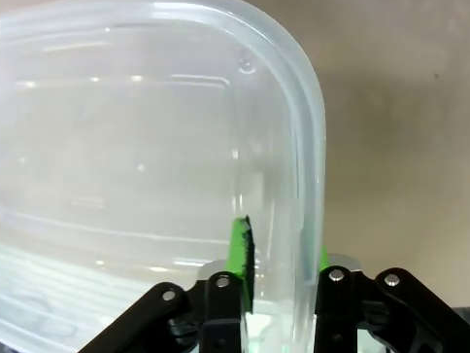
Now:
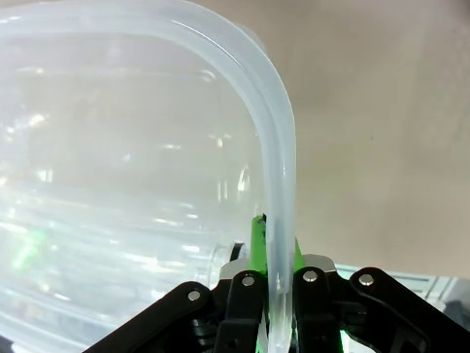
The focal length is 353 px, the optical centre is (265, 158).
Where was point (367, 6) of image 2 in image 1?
out of view
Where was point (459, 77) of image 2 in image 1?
out of view
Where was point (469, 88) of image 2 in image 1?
out of view
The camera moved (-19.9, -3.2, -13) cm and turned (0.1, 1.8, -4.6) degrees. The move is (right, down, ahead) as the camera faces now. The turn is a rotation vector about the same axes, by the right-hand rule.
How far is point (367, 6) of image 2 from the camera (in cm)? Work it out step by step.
In image 1: out of view, so can't triangulate
Estimated depth ~ 26.4 cm
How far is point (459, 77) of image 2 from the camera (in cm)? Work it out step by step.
In image 1: out of view, so can't triangulate
Estimated depth ~ 27.8 cm
